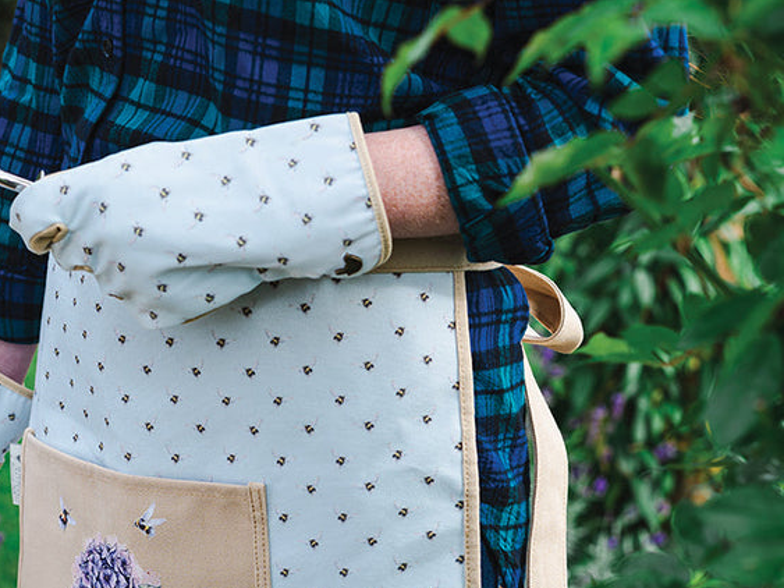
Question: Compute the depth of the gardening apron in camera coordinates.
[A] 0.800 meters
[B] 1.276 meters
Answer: B

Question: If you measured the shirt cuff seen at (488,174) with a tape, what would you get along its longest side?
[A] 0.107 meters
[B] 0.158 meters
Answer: A

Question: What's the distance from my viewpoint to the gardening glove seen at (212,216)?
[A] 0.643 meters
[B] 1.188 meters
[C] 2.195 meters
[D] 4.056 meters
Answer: B

